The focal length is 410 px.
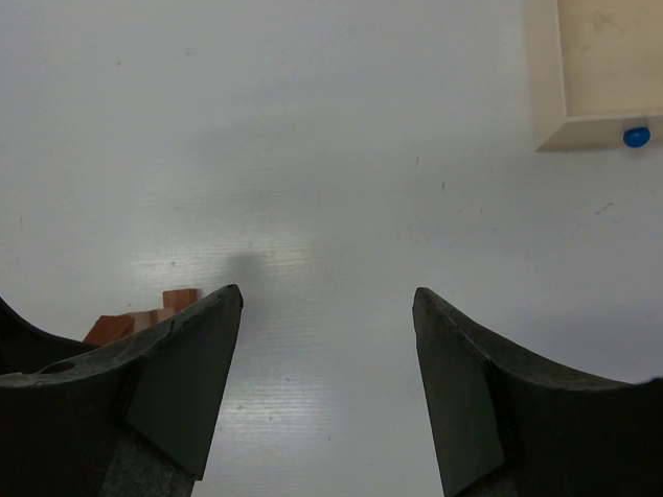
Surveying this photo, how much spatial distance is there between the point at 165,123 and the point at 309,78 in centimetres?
16.4

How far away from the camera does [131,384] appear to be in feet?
0.246

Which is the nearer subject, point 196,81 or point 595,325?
point 595,325

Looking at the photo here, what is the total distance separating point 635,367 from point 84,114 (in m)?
0.620

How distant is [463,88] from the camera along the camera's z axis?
409 mm

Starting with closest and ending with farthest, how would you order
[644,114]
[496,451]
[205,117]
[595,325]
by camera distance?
1. [496,451]
2. [644,114]
3. [595,325]
4. [205,117]

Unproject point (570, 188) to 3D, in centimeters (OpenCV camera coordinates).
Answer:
(22.9, -5.8, 38.6)

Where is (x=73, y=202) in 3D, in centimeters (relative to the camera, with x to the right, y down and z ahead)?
(-28.5, -5.1, 45.5)

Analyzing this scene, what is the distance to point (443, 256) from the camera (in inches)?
15.59

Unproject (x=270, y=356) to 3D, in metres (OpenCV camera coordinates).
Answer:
(-0.061, 0.107, 0.410)

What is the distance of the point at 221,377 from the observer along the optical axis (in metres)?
0.127

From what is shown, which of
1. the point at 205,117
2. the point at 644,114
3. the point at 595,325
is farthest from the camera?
the point at 205,117

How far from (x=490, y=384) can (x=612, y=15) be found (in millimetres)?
483

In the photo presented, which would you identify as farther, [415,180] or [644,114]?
[415,180]

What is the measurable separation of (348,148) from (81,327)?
1.117 ft

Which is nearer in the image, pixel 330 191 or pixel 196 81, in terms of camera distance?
pixel 330 191

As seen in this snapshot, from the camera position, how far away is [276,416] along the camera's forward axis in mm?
403

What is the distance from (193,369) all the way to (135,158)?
0.410 metres

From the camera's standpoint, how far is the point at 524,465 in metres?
0.063

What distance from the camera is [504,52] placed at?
0.407 m

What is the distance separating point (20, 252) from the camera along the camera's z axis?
458 mm

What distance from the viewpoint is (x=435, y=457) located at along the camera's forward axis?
0.380 meters

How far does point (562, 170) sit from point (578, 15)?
16.1 centimetres
